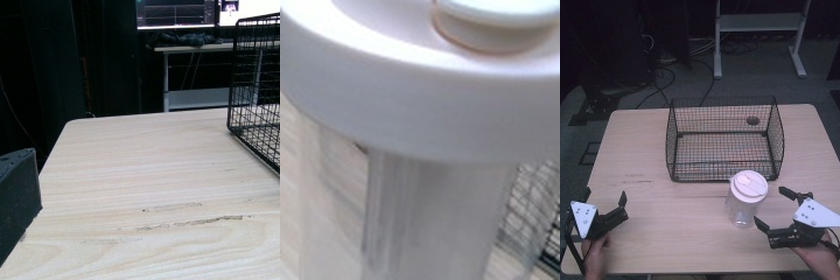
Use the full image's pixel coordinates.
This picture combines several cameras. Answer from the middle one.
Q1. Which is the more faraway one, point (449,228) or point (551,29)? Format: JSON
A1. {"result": "point (449,228)"}

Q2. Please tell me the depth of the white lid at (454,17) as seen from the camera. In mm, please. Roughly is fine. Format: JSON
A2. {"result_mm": 92}

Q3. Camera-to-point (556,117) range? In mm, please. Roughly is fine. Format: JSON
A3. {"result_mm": 100}

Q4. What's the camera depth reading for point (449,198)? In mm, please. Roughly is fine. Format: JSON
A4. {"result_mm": 112}

